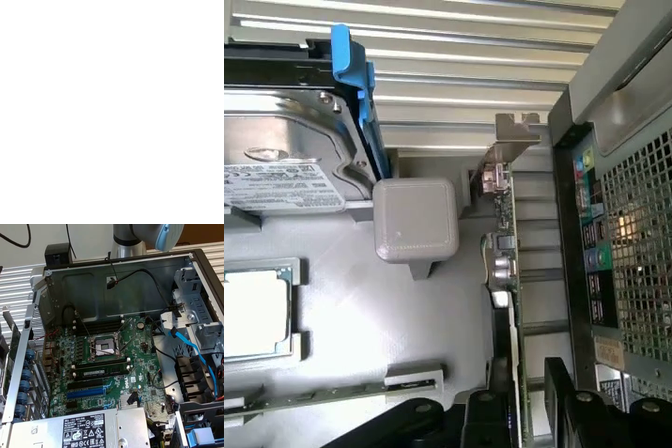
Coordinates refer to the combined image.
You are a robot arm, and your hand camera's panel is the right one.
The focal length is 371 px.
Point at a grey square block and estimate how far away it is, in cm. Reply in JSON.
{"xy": [415, 218], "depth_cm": 12.9}
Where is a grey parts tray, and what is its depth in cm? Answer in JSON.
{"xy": [435, 320], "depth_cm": 25.7}
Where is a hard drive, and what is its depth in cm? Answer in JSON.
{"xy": [265, 160], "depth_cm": 15.6}
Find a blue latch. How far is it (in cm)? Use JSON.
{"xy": [349, 65], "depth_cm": 11.6}
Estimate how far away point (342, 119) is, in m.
0.141
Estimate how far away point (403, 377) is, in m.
0.230
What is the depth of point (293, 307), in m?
0.240
